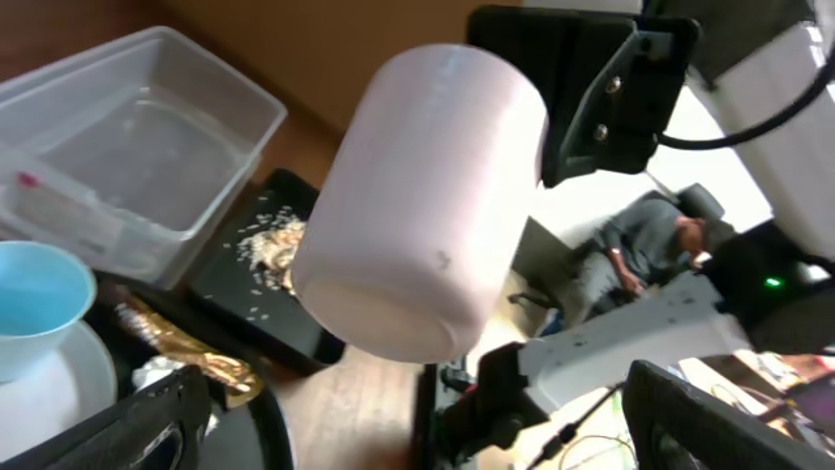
Q1. How far left or right should I steer the arm to line up with the light-blue cup at <33, 290> in m?
A1. Left: 0.274 m.

Q2. how to center the jaws on the pink cup at <418, 222>? left or right, up or down, how much
(Unit: m)
A2. Right: 0.001 m, then up: 0.028 m.

Q3. how far forward along the tool axis is the pink cup at <418, 222> relative to the finger tips
(Unit: m)
A3. 0.027 m.

Q4. how far do I still have to push forward to be even with the light-blue cup at <33, 290>
(Unit: m)
A4. 0.180 m.

